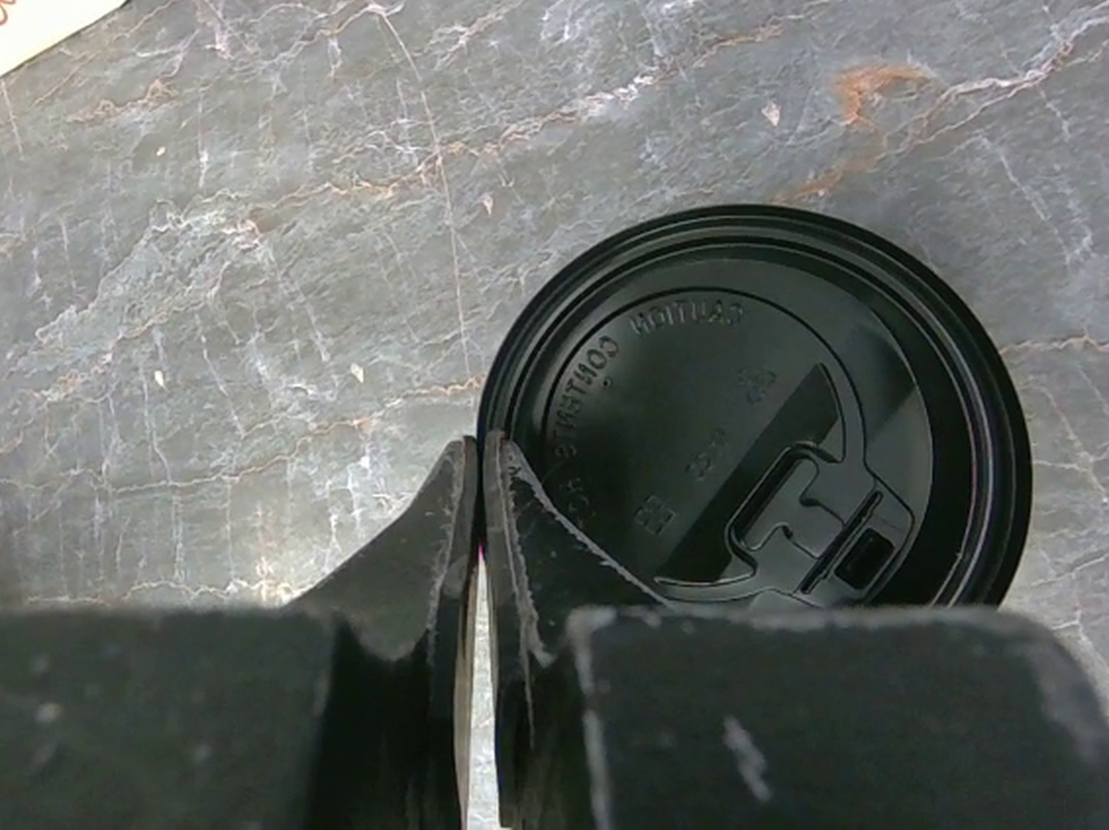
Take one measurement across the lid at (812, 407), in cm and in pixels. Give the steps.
Actual span ≈ 8.8 cm
Endpoints: (481, 407), (1019, 407)
Span in pixels = 1019 - 481 = 538 px
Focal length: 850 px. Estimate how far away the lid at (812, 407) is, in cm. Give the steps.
Depth = focal length × actual span / span in pixels = 850 × 8.8 / 538 = 13.9 cm
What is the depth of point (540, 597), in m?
0.080
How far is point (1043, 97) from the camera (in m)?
0.173
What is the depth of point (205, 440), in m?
0.252
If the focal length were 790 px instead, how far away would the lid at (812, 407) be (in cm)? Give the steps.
Depth = focal length × actual span / span in pixels = 790 × 8.8 / 538 = 12.9 cm
